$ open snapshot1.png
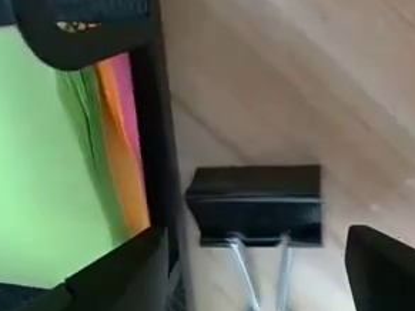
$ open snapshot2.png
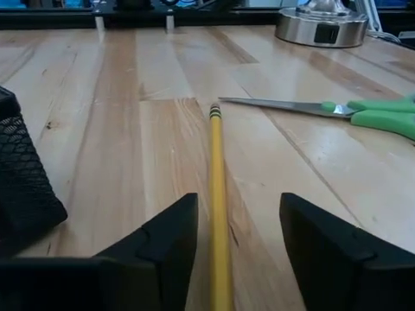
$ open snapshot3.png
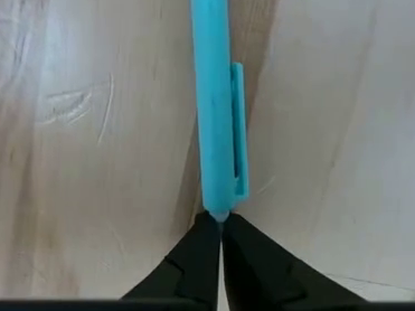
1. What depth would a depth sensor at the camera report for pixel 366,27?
About 0.097 meters from the camera.
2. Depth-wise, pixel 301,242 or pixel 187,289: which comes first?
Pixel 187,289 sits closer.
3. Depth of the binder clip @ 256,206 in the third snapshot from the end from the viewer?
0.115 meters, roughly.
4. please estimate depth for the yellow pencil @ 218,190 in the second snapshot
It's 0.132 meters away.
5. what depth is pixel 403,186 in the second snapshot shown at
I'd say 0.148 meters.
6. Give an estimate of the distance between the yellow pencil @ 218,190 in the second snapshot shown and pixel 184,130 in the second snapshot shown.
Around 0.064 meters, point to point.
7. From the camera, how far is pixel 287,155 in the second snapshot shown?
That's 0.169 meters.
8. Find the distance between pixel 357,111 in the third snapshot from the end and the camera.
I'd say 0.108 meters.
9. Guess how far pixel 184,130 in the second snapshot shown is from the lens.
The depth is 0.183 meters.
